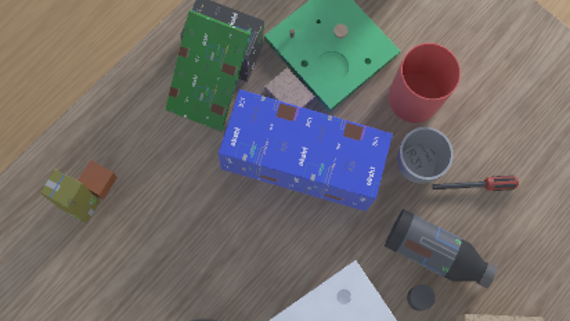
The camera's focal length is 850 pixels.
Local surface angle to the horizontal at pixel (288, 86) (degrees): 0
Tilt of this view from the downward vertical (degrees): 13
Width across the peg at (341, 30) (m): 0.019
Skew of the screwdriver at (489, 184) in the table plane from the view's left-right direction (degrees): 3
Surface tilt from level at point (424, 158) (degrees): 1
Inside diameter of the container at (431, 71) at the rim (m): 0.072
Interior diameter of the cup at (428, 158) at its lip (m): 0.062
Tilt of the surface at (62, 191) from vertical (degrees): 90
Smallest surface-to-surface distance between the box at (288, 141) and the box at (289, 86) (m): 0.008
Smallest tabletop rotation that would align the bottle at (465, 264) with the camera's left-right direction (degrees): 27
